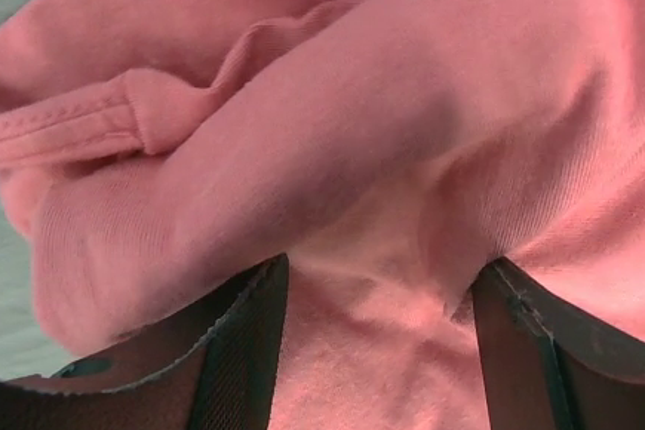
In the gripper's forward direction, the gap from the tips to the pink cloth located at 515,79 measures 0.8 centimetres.
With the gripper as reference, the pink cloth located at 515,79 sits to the right.
